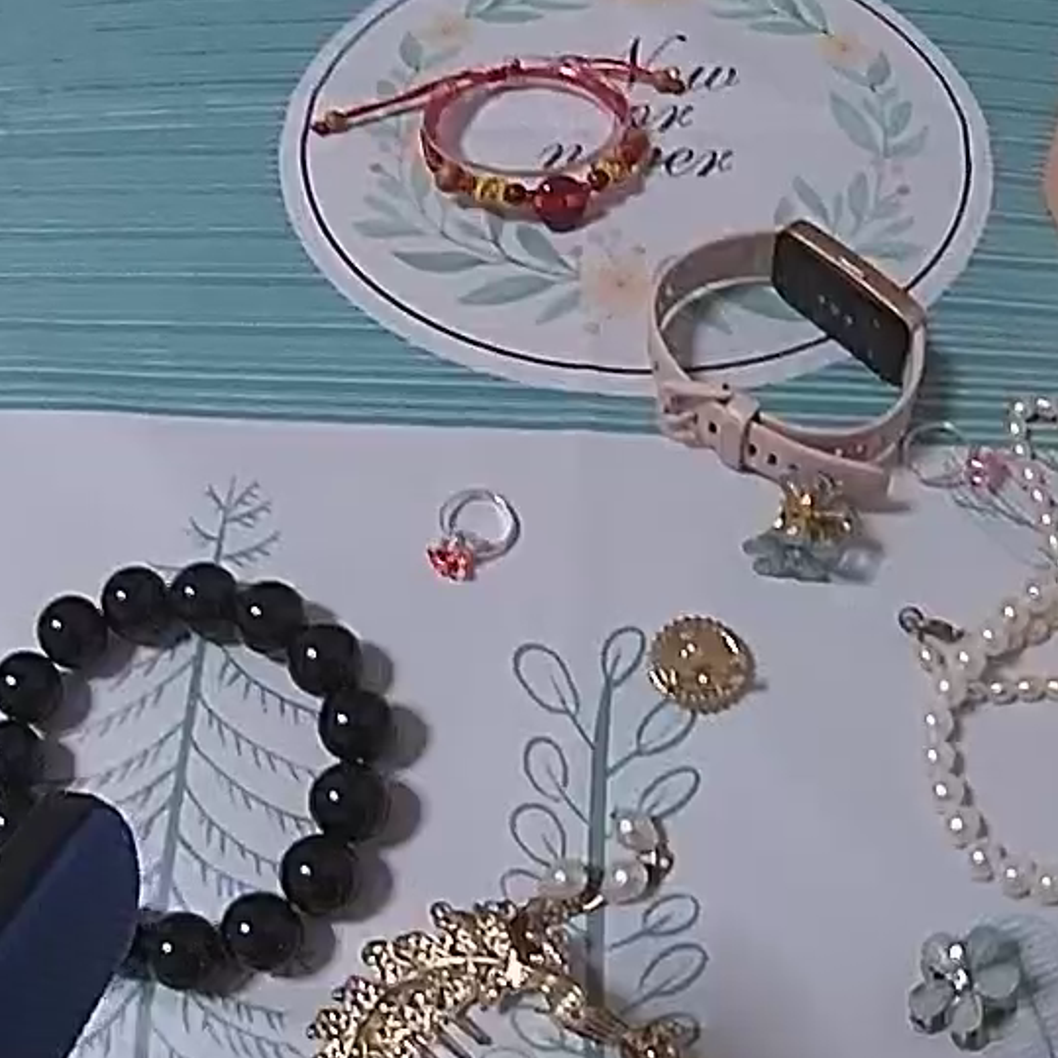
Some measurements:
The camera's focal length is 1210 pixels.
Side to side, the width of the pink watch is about 6.9 cm.
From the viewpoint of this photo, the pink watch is 28.7 cm away.
